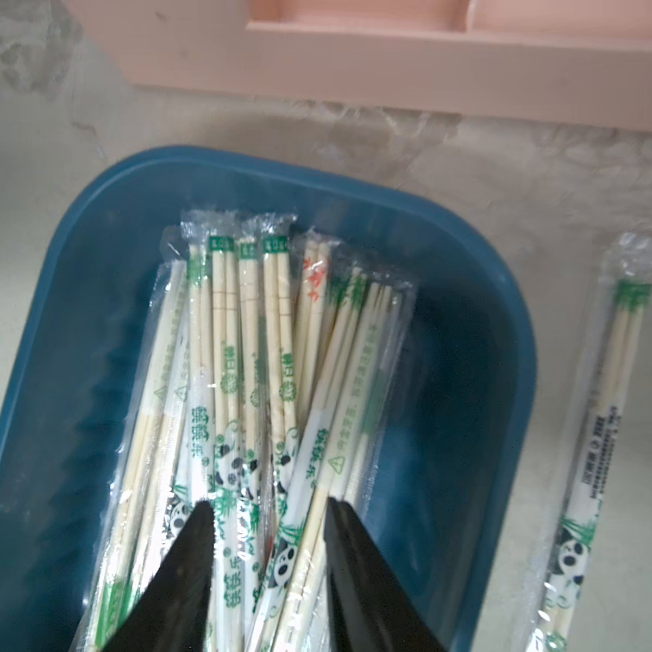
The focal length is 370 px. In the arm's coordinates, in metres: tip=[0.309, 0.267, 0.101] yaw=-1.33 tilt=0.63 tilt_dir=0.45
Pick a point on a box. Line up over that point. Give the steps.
Box: pixel (39, 394)
Going straight down, the gripper lands at: (296, 471)
Gap right in the image ≈ -0.100 m
Gap up in the image ≈ 0.031 m
Image right, in the arm's axes = (cos(yaw), sin(yaw)) = (cos(-1.33), sin(-1.33)) = (0.238, -0.971)
Image up, in the arm's axes = (-sin(yaw), cos(yaw)) = (0.971, 0.238)
Move = gap right · image right + gap up · image up = -0.100 · (0.238, -0.971) + 0.031 · (0.971, 0.238) = (0.006, 0.104) m
Target = tip + move = (0.309, 0.267) + (0.006, 0.104) = (0.315, 0.371) m
Distance to move = √(0.006² + 0.104²) = 0.104 m
Lined up already (within 0.02 m)? 0.104 ≥ 0.02, so no
